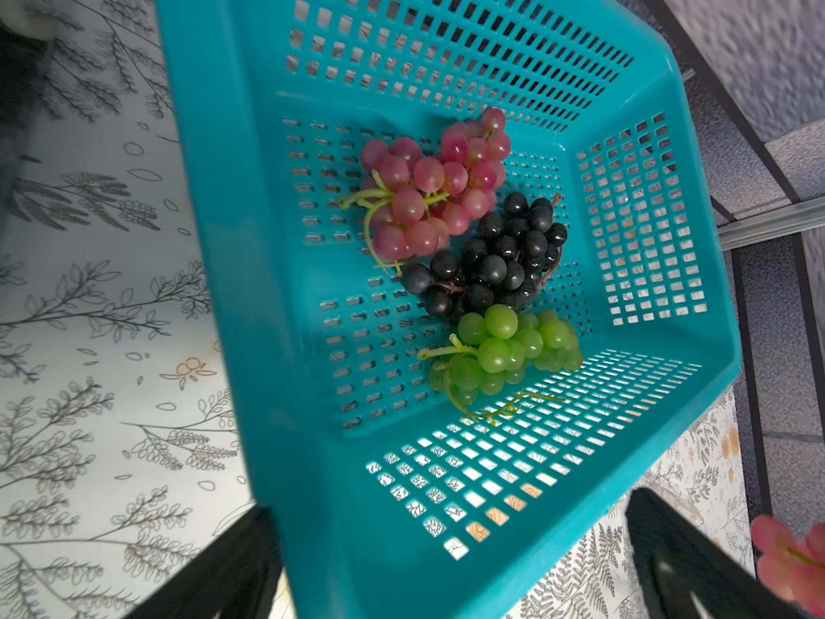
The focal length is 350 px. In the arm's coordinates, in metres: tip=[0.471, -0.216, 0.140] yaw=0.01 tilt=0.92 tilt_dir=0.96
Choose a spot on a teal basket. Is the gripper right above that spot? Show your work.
Teal basket: at (430, 510)
Going straight down, the gripper lands at: (336, 459)
Error right in the picture ≈ 0.022 m
Error up in the picture ≈ -0.014 m
Picture right, in the arm's axes = (cos(yaw), sin(yaw)) = (cos(0.01), sin(0.01)) = (1.000, 0.010)
Picture up, in the arm's axes = (-sin(yaw), cos(yaw)) = (-0.010, 1.000)
Move = error right × picture right + error up × picture up = 0.022 × (1.000, 0.010) + (-0.014) × (-0.010, 1.000) = (0.022, -0.014) m
Target = tip + move = (0.471, -0.216) + (0.022, -0.014) = (0.493, -0.230) m
Distance to move = √(0.022² + (-0.014)²) = 0.026 m
Lined up (within 0.02 m)? 0.026 ≥ 0.02, so no
